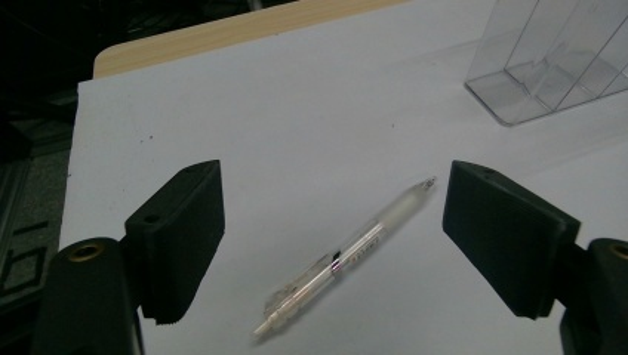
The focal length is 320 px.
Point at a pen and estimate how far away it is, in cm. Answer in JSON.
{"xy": [289, 299], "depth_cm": 17.5}
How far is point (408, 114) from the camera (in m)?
0.263
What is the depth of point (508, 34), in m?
0.236
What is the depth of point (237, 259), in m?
0.199
